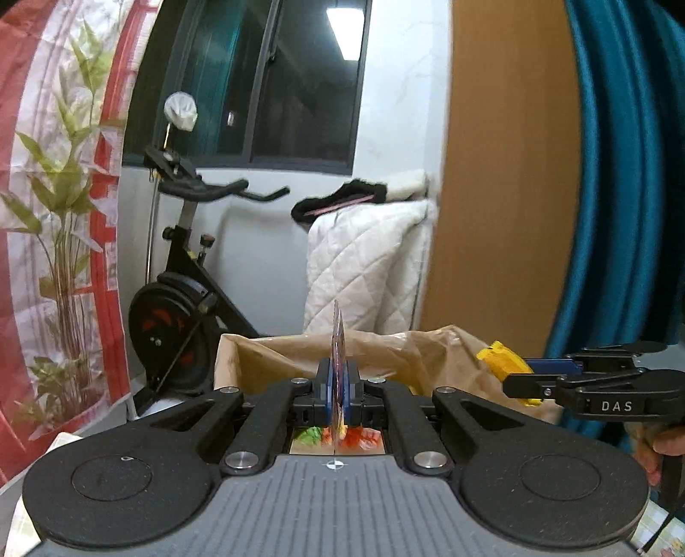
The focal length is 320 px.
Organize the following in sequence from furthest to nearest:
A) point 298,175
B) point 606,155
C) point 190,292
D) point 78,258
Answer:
point 298,175, point 190,292, point 78,258, point 606,155

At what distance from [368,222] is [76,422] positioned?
1.08 m

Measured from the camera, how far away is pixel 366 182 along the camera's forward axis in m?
0.98

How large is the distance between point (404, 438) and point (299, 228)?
133.4 cm

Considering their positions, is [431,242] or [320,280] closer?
[431,242]

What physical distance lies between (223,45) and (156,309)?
4.784 ft

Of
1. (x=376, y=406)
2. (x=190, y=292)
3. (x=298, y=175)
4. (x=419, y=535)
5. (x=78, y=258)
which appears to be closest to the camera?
(x=419, y=535)

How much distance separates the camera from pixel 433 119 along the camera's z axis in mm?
1098

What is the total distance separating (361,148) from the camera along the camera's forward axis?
1.25 meters

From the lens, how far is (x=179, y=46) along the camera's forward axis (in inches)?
49.84

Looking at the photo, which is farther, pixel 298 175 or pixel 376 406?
pixel 298 175

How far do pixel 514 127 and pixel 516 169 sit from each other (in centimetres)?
9.4

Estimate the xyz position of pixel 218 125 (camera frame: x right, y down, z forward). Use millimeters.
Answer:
(-627, -866, 1459)

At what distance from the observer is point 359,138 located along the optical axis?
123.6 centimetres

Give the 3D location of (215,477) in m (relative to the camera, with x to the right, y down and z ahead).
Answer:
(-0.026, 0.039, 0.058)

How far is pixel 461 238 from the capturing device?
64.2 centimetres

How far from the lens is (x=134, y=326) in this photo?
126.2cm

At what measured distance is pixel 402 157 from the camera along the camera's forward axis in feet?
3.98

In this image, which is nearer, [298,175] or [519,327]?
[519,327]

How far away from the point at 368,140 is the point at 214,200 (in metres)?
0.70

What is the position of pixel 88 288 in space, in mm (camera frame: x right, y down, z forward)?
(-747, -14, 764)

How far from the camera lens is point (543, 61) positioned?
0.50m

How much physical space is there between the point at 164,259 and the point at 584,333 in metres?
1.69
